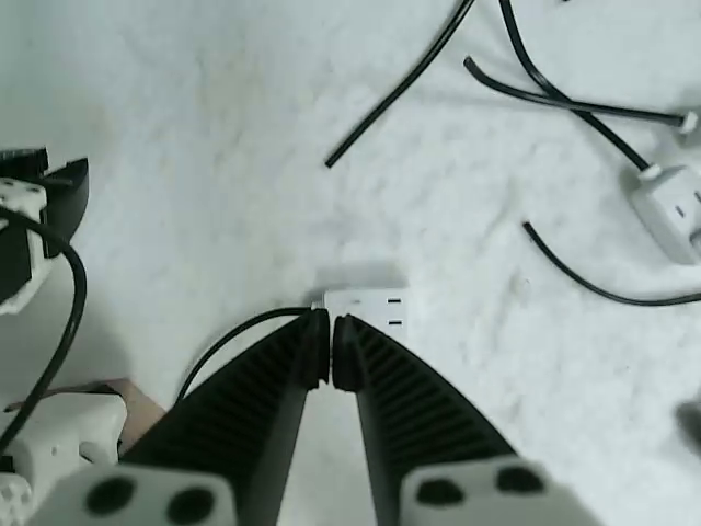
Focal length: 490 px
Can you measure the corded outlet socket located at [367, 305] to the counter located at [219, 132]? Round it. approximately 13 cm
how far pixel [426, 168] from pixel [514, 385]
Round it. approximately 13 cm
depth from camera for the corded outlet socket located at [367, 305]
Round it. approximately 26 cm
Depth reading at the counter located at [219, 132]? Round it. approximately 29 cm
